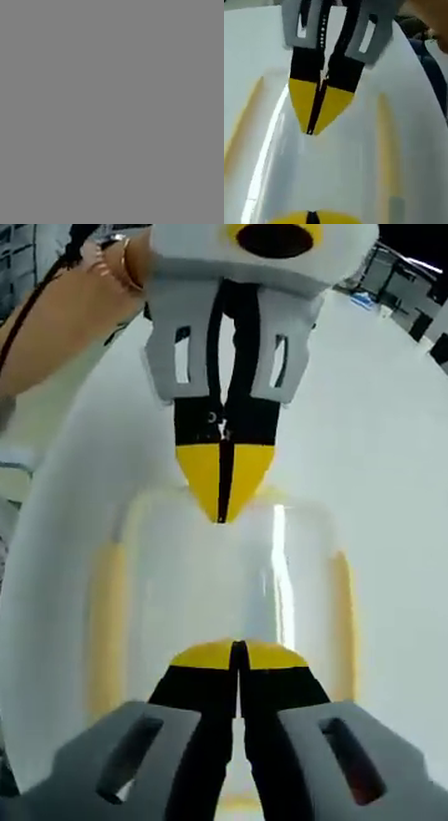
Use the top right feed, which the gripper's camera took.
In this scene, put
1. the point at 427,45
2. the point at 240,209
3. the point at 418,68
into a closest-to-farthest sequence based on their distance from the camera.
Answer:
the point at 240,209 < the point at 418,68 < the point at 427,45

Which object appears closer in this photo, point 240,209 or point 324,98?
point 324,98

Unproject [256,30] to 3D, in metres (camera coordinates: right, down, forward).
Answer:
(-0.223, -0.240, 0.498)

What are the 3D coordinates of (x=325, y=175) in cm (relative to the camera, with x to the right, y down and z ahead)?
(-1.1, 7.6, 22.7)

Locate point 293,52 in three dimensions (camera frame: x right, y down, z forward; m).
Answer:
(-0.028, -0.041, 0.127)

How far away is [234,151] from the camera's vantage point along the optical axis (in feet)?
0.771

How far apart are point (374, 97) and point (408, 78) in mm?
104

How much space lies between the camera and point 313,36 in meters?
0.122

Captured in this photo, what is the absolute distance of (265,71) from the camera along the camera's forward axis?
35.9 centimetres

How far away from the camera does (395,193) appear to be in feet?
0.709

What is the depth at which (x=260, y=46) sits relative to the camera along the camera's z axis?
0.431 meters

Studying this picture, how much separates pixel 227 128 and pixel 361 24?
241 millimetres

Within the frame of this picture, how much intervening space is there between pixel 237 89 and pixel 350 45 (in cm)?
26.9

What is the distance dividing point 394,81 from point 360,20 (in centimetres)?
26.5

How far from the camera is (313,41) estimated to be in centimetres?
12.4

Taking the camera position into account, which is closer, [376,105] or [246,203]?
[246,203]

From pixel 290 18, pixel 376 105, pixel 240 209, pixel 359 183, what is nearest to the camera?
pixel 290 18

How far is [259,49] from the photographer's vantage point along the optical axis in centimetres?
41.8

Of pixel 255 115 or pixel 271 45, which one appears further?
pixel 271 45

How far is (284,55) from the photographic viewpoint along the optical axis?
0.401 meters

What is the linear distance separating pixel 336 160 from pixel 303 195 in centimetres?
6.1

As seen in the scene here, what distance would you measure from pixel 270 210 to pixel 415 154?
0.203 meters

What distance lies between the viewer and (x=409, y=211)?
0.201 metres
